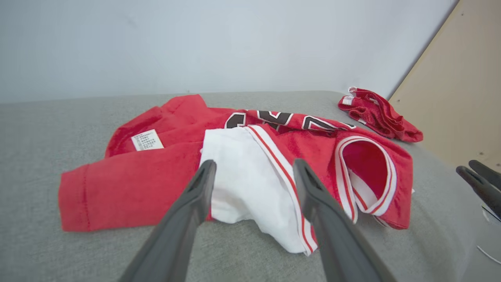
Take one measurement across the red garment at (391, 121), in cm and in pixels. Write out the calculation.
Real size ≈ 20.1 cm
Opposite edges: (346, 95), (422, 139)
Apparent size = √((422 − 346)² + (139 − 95)²) = 88 px
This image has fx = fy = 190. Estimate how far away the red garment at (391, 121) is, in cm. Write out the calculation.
Depth = focal length × real size / apparent size = 190 × 20.1 / 88 = 43.4 cm
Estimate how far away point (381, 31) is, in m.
0.83
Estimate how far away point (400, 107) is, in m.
1.21
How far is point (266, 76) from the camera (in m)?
0.69
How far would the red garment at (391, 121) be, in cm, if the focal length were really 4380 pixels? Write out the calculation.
Depth = focal length × real size / apparent size = 4380 × 20.1 / 88 = 1000.4 cm
